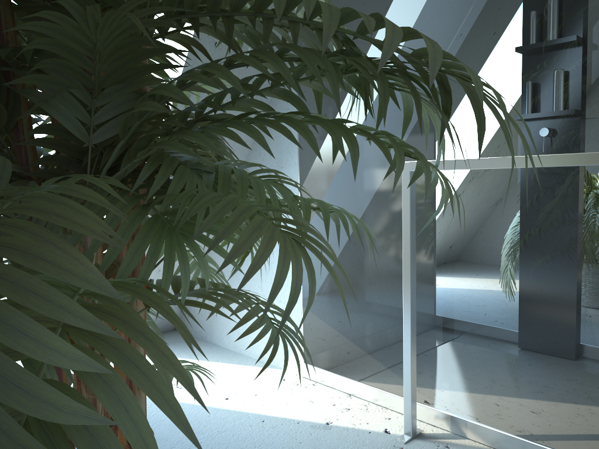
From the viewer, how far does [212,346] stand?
2.57m

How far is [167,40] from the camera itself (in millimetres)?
1884

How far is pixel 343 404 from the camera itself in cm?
187

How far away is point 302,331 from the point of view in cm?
213

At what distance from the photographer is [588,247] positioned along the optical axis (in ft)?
4.34

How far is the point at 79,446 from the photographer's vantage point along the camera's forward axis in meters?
0.25

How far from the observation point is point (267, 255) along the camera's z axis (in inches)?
14.4

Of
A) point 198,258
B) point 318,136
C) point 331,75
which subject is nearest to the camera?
point 331,75

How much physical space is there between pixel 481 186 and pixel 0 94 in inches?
50.4

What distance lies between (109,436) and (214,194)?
0.77ft

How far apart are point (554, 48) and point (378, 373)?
3.86 ft

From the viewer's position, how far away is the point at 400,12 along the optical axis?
1.67 metres

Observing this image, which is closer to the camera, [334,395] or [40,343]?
[40,343]

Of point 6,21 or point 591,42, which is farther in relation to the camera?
point 591,42

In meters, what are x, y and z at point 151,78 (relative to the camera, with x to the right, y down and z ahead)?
(-0.17, -0.17, 0.58)

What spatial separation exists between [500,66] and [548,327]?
2.40 feet

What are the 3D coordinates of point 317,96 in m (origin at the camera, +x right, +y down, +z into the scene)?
(0.02, -0.15, 0.59)

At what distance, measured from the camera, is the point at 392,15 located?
66.8 inches

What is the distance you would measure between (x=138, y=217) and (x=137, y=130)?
0.14 m

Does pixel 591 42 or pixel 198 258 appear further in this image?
pixel 591 42

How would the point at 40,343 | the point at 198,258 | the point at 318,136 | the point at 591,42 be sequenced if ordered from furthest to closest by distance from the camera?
the point at 318,136
the point at 591,42
the point at 198,258
the point at 40,343

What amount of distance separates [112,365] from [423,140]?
168 centimetres

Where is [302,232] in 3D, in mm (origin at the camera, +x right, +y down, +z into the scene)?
(2, 7, 415)
